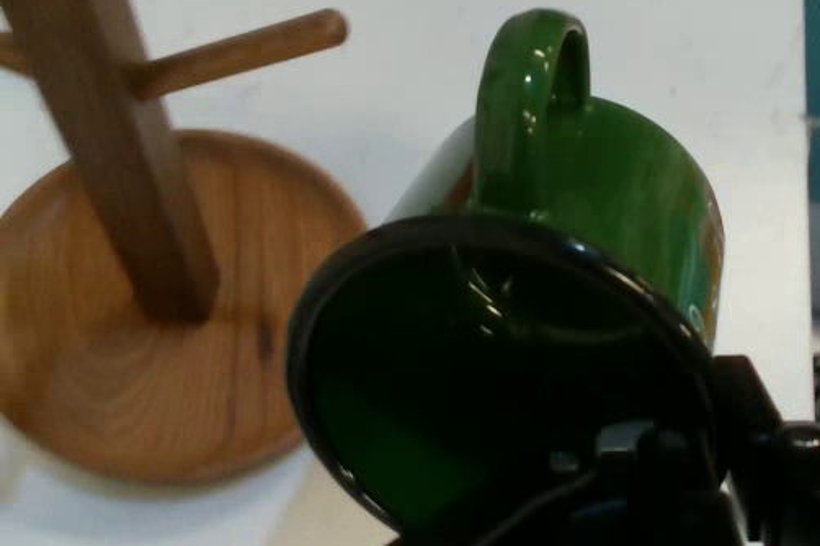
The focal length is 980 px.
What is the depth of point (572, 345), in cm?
21.9
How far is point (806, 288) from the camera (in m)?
0.424
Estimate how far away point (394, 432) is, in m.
0.207
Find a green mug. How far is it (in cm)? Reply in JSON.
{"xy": [525, 299], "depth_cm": 22.0}
